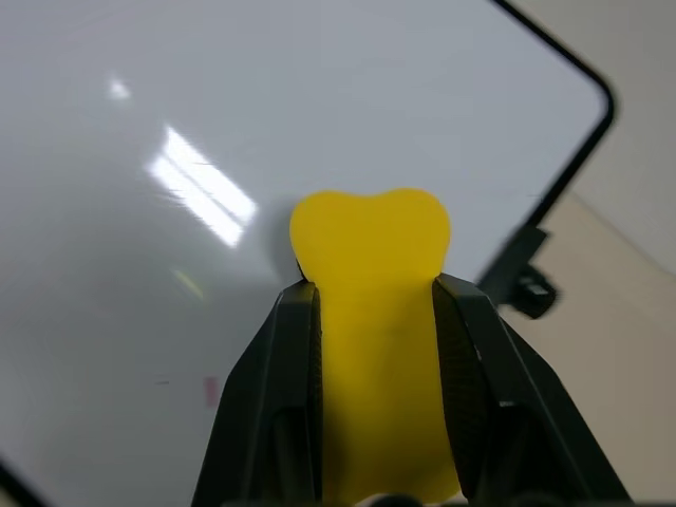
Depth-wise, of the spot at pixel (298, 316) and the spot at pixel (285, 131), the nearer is the spot at pixel (298, 316).
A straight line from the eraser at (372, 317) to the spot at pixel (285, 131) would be 2.2 inches long.
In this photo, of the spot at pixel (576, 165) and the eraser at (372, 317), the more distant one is the spot at pixel (576, 165).
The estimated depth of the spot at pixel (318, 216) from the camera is 3.9 inches.
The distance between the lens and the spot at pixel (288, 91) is 4.5 inches.
